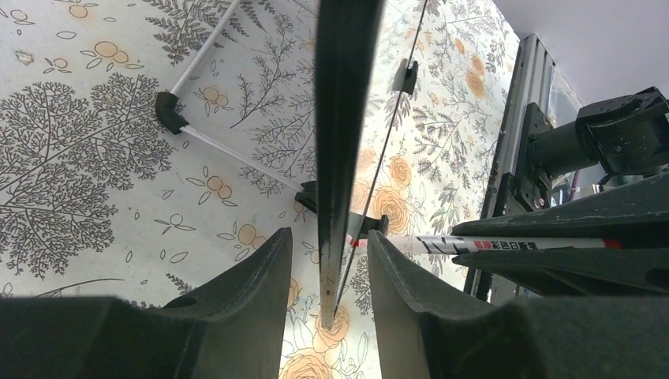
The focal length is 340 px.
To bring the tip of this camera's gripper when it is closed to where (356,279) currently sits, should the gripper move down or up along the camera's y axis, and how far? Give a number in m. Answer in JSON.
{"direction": "down", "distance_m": 0.044}

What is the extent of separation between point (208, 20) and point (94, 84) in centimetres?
9.1

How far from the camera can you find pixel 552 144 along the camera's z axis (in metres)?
0.43

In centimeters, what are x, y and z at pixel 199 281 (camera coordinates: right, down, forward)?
(-7.5, 4.8, 18.5)

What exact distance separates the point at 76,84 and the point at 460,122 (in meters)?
0.35

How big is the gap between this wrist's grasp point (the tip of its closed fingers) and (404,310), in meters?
0.08

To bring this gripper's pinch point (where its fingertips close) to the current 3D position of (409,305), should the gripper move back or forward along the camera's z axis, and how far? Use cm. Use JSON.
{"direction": "back", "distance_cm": 8.0}

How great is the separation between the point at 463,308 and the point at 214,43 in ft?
0.77

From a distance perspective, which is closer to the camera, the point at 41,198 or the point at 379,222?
the point at 41,198

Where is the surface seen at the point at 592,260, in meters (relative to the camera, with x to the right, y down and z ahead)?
(0.110, 0.029, 0.144)

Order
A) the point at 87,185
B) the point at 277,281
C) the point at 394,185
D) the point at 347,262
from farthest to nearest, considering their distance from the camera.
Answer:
1. the point at 394,185
2. the point at 347,262
3. the point at 87,185
4. the point at 277,281

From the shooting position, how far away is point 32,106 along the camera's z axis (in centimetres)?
16.3

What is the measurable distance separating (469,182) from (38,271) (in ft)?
1.17

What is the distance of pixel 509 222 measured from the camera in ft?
0.55

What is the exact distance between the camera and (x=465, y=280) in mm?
320

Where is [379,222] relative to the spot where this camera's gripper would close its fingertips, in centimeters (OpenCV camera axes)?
(3.6, 0.5, 12.3)

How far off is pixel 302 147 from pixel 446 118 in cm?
20.0

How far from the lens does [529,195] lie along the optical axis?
1.379 feet

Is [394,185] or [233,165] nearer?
[233,165]

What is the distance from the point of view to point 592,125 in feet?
1.27

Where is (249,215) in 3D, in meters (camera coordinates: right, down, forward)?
(-0.054, 0.014, 0.212)

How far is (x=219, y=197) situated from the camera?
204 millimetres

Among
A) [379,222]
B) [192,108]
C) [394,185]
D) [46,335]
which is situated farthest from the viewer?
[394,185]

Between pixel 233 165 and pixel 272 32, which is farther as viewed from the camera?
pixel 272 32

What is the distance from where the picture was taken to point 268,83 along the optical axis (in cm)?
24.9

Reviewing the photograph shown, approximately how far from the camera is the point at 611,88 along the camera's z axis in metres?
0.65

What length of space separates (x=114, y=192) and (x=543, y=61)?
27.99 inches
